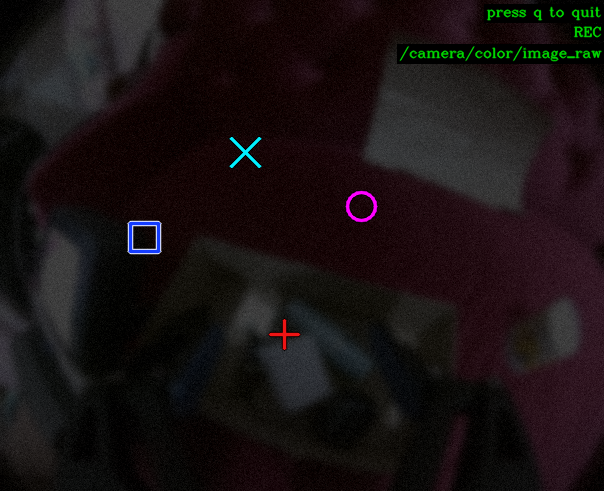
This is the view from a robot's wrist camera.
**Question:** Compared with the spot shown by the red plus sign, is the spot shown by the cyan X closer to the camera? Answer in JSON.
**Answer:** {"value": false}

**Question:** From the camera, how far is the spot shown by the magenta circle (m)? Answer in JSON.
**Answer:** {"value_m": 0.274}

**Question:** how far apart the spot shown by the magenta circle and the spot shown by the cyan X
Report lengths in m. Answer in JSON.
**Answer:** {"value_m": 0.240}

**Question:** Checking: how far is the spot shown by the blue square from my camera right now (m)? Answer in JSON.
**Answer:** {"value_m": 0.077}

